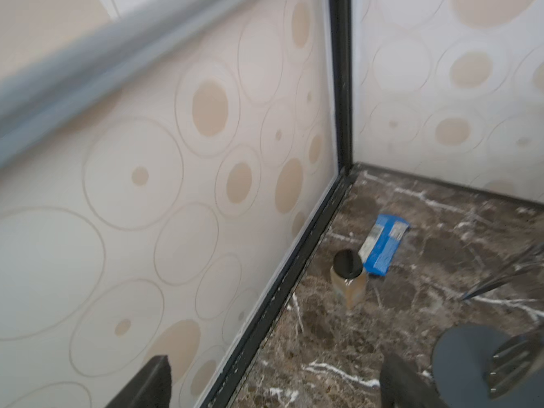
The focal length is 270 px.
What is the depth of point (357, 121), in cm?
63.1
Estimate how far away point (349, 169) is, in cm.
70.7
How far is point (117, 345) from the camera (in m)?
0.303
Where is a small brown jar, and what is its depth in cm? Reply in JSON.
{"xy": [348, 279], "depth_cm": 40.0}
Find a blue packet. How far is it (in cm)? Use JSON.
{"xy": [382, 245], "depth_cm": 51.0}
